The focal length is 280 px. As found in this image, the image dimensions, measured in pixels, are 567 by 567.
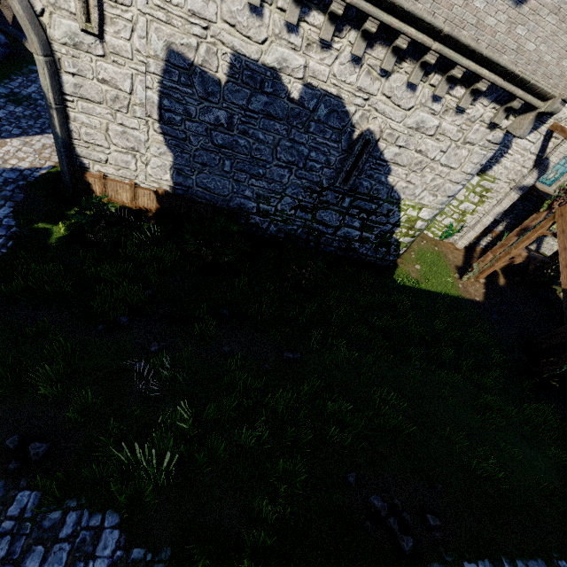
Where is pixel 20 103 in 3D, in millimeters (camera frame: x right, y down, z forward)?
(-11872, -8148, 12812)

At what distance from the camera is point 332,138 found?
32.3 ft

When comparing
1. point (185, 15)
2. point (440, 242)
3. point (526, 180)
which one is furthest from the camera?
point (440, 242)

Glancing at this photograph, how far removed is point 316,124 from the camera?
9477 millimetres

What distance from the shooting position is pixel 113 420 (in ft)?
19.4

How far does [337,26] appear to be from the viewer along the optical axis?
7.63 meters

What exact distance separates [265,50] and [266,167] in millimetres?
3427

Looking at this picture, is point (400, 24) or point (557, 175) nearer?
point (400, 24)

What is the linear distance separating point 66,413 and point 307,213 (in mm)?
10141

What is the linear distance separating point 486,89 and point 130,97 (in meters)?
11.1

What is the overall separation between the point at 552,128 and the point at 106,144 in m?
19.8

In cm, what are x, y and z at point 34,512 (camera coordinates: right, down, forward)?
(-411, 379, 469)

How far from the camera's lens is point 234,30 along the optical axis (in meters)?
7.57

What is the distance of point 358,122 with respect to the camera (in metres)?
9.52

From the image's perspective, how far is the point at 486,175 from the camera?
16047mm

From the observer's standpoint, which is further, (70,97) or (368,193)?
(368,193)

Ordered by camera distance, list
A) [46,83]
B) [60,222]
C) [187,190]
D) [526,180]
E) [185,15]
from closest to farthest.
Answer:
[185,15], [46,83], [60,222], [187,190], [526,180]

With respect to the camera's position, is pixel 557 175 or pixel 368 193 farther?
pixel 557 175

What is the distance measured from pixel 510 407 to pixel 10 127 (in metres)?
22.9

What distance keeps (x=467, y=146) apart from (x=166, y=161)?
10934mm

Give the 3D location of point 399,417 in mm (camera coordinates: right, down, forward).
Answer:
(3361, 3902, 8242)

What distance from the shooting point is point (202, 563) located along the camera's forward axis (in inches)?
177

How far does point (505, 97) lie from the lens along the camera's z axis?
30.1ft
